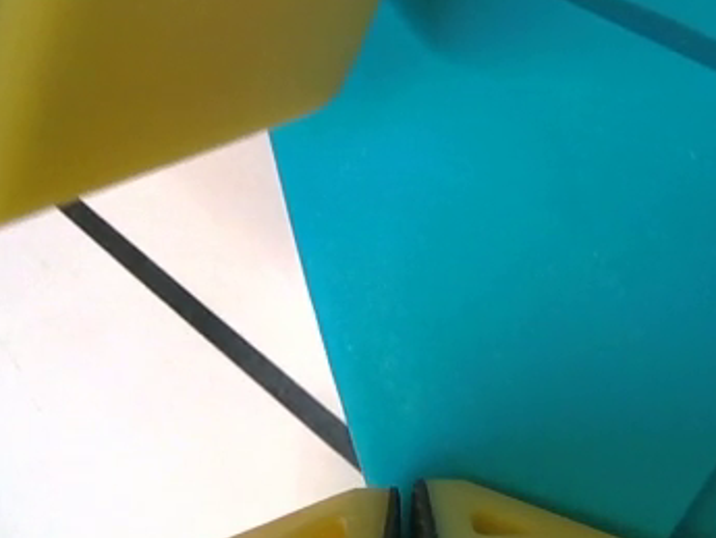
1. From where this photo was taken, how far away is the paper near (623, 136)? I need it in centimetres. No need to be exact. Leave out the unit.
8
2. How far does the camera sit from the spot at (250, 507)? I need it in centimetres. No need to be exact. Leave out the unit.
11
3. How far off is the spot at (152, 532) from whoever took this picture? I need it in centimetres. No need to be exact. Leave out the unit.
12
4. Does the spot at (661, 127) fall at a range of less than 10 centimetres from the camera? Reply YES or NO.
YES.
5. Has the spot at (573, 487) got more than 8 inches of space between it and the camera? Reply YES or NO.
NO.
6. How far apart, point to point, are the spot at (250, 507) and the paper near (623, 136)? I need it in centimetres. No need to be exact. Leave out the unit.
7
